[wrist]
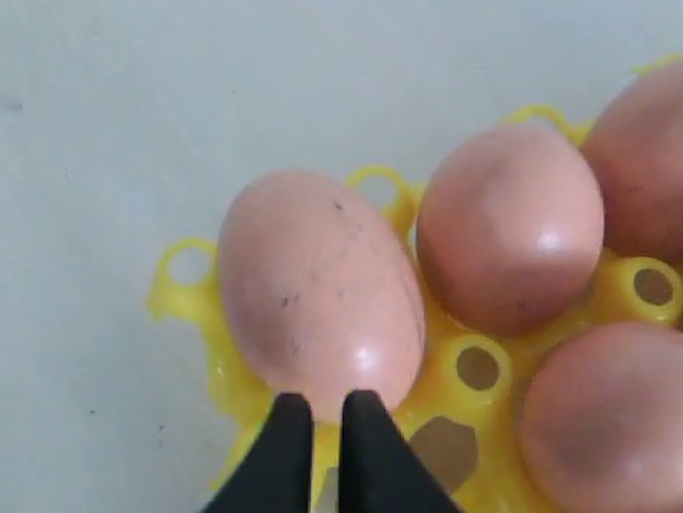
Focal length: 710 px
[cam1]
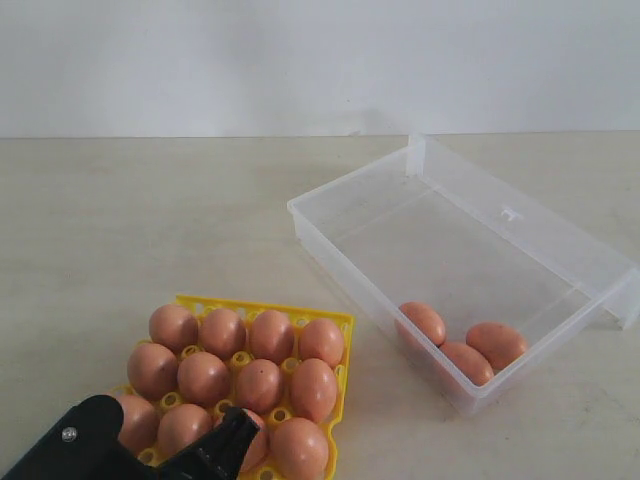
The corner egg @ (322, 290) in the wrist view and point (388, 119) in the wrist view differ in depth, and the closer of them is the corner egg @ (322, 290) in the wrist view.
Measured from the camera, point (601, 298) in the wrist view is 0.17 meters away.
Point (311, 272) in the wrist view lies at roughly 0.14 meters from the camera.
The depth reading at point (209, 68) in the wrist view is 0.25 meters.
